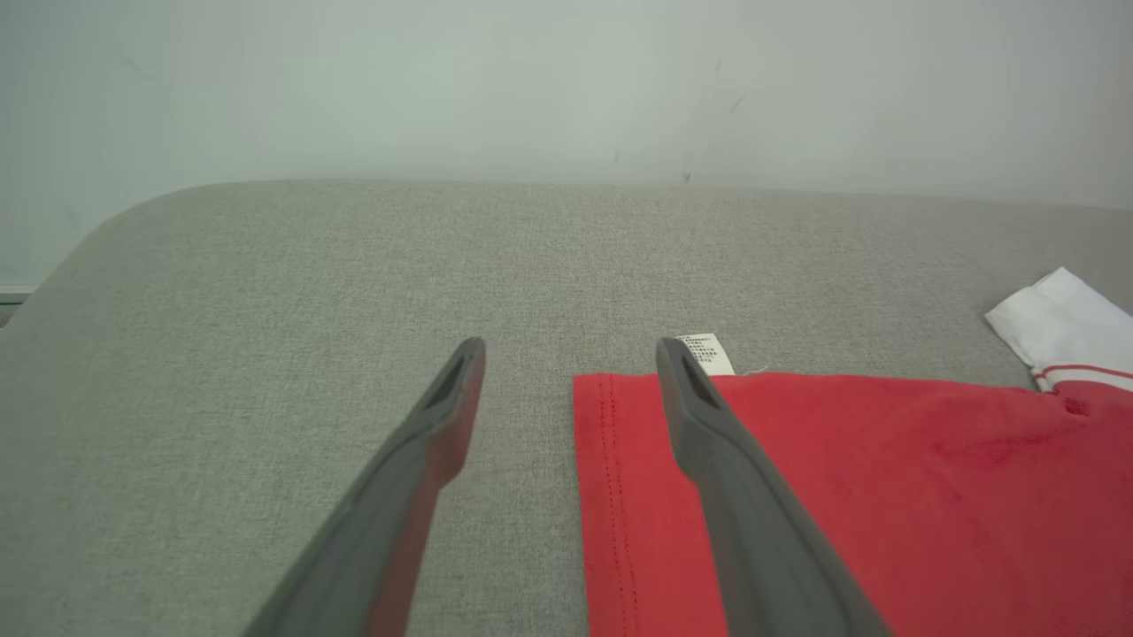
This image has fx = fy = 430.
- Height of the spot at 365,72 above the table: 18mm
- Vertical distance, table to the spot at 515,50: 34mm
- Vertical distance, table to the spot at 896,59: 30mm
